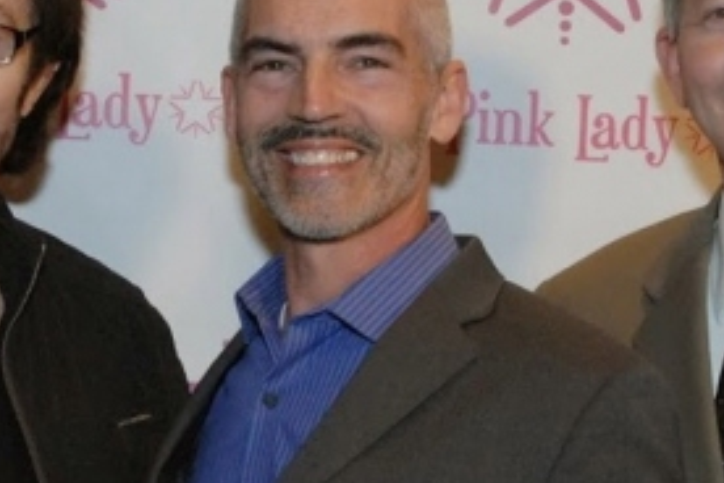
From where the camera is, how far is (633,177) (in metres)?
2.95

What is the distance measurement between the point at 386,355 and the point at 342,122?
302mm

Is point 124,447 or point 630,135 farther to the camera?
point 630,135

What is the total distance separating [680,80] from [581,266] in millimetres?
324

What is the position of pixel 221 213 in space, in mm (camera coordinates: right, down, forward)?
(-216, -42, 2931)

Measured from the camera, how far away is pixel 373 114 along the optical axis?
220 centimetres

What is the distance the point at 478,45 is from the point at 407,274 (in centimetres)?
86

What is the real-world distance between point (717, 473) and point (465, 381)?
13.0 inches

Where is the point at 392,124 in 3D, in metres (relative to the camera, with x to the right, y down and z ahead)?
(0.04, -0.14, 2.20)

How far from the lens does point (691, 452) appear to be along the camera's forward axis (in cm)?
216

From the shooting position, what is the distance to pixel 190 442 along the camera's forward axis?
2.23 metres

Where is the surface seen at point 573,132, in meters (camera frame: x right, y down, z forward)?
(0.33, -0.17, 2.93)

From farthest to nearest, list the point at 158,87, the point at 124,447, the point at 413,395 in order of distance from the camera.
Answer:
the point at 158,87
the point at 124,447
the point at 413,395

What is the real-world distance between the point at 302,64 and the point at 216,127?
73 cm

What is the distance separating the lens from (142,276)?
2.91m

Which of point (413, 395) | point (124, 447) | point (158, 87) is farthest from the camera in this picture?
point (158, 87)

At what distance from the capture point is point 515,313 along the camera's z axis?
2097mm

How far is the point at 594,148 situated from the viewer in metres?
2.93

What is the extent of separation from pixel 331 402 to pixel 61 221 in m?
0.96

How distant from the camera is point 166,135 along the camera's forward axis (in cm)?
291

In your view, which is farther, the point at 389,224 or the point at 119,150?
the point at 119,150

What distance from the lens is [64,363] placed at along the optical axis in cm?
236

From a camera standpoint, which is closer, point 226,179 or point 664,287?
point 664,287
